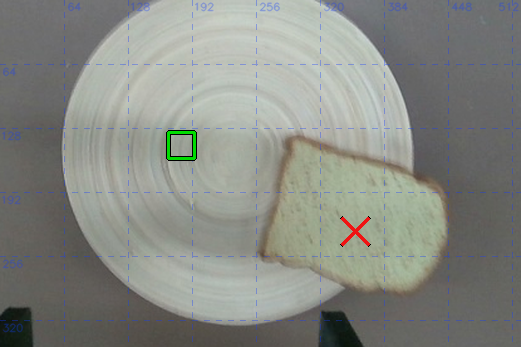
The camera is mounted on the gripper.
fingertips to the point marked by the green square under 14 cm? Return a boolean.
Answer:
false
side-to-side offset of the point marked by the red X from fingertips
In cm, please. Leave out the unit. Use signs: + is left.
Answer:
-13.4
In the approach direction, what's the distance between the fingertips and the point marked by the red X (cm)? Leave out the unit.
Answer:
24.1
